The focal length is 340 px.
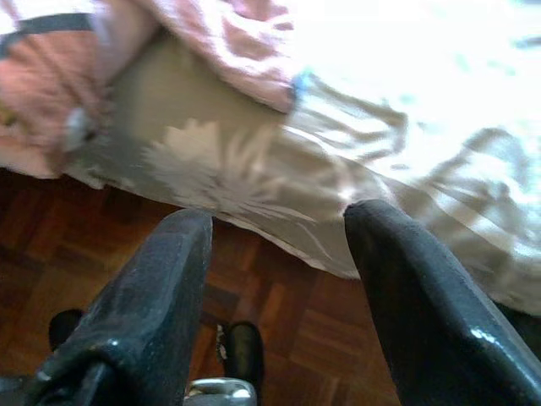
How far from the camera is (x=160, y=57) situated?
0.282m

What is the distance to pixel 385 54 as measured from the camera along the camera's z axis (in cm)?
29.6

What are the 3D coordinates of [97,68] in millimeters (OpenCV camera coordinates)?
(-129, -99, 257)

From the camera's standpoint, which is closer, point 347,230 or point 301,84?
point 347,230

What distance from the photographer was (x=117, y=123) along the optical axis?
0.311 m

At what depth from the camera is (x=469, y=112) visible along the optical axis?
286mm

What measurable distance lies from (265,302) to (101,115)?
51.2 cm

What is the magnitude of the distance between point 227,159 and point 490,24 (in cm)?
26.7

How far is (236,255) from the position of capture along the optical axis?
0.703 m

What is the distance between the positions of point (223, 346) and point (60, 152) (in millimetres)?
517

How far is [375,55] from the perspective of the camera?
0.296 meters

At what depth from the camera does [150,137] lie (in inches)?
12.69

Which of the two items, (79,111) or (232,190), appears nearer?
(79,111)

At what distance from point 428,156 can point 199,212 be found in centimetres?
25.3

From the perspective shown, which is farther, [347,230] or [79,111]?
[79,111]

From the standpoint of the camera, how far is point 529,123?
290mm

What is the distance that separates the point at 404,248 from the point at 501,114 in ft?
0.953

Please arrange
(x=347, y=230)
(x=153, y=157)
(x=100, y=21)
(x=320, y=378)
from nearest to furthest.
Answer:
(x=347, y=230) → (x=100, y=21) → (x=153, y=157) → (x=320, y=378)

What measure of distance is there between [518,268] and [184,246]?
0.351 meters

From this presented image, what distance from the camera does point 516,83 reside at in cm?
29.2

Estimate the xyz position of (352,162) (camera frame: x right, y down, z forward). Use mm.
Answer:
(75, -31, 298)

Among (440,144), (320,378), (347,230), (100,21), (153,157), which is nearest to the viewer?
(347,230)

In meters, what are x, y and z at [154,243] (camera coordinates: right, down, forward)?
(-0.024, 0.009, 0.071)
